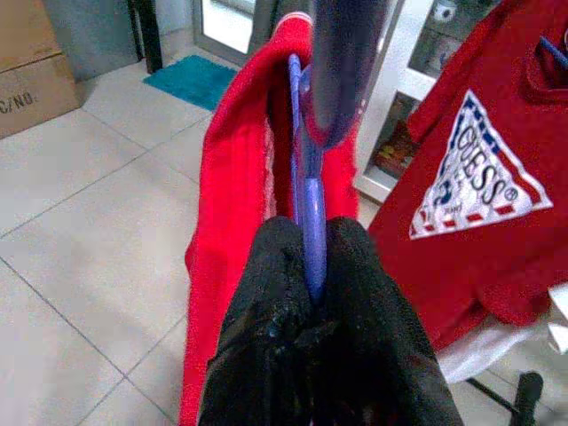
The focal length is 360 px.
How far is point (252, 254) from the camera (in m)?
0.08
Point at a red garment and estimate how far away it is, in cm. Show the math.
Position in the image: (470, 230)
Edges: (469, 37), (469, 329)
Size in pixels = 329 - 37 = 292 px
Real size ≈ 40.5 cm
Distance from the camera = focal length · real size / size in pixels = 360 · 40.5 / 292 = 49.9 cm
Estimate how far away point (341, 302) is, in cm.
6.8
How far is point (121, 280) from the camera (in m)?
0.94
